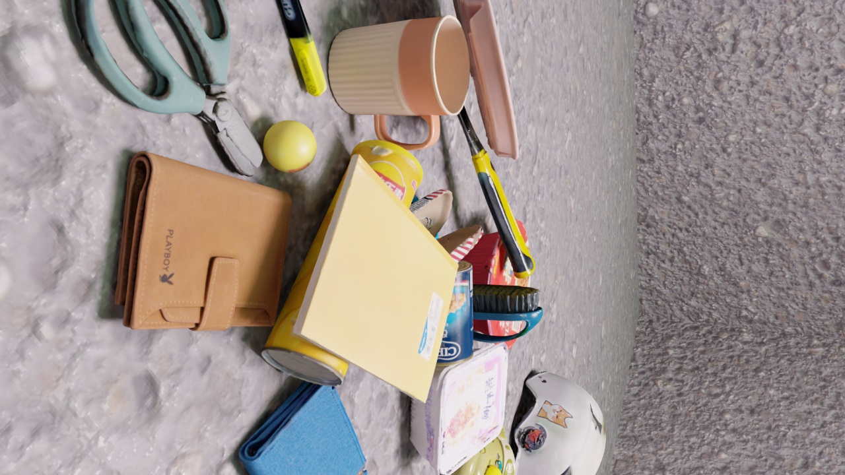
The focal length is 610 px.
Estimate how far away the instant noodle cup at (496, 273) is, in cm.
88.8
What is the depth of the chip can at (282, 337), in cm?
52.6
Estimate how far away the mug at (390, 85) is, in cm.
55.2
